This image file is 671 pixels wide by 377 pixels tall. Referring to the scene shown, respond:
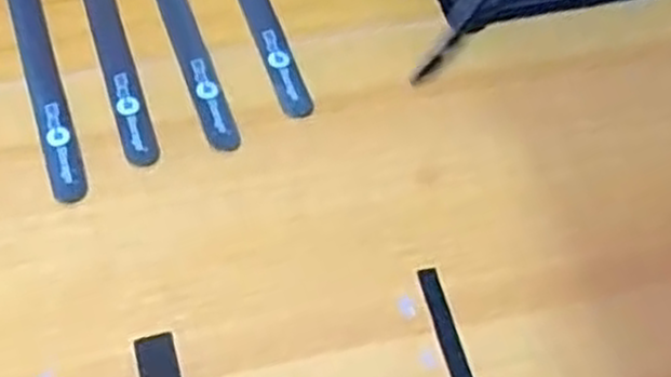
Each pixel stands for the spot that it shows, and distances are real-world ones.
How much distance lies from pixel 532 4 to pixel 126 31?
0.845ft

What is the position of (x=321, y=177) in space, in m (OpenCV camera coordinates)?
(-0.009, -0.006, 0.470)

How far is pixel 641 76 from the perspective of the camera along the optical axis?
55.7cm

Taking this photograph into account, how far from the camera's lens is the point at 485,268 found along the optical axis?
1.523 feet

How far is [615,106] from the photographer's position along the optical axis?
547mm

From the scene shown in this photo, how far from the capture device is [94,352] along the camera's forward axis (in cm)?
41.1

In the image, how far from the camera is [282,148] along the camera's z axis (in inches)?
18.81

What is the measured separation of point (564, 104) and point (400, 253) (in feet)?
0.542

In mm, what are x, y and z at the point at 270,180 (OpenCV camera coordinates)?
(-36, -4, 465)

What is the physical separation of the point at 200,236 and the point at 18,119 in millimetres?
132

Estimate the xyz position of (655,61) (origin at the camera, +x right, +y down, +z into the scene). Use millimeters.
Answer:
(204, -82, 563)

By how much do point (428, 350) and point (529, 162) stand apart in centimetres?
14.7

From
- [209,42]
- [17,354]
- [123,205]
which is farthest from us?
[209,42]

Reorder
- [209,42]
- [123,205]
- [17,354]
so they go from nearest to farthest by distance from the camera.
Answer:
1. [17,354]
2. [123,205]
3. [209,42]

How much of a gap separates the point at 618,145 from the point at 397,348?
205 mm

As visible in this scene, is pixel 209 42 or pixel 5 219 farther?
pixel 209 42

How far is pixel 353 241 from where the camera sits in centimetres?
45.4

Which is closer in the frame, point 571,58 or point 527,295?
point 527,295

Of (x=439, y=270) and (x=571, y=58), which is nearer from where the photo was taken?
(x=439, y=270)

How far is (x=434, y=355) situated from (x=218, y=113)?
0.182 metres

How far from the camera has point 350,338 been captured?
1.400 ft

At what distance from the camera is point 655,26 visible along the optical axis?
580 mm

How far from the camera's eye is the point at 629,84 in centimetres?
55.4
